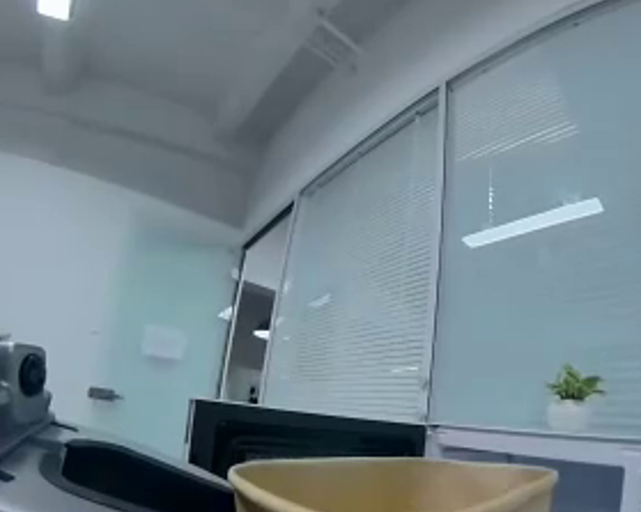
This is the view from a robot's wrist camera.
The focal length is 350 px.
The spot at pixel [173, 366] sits 7.6 ft from the camera.
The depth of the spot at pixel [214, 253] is 9.2 ft.
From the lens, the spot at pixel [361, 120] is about 6.1 ft away.
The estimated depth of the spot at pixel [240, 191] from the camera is 10.3 ft.
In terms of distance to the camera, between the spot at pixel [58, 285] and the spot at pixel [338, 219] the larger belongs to the spot at pixel [58, 285].
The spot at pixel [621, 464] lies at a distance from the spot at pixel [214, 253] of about 9.3 ft.
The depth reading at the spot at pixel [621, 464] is 0.8 ft.
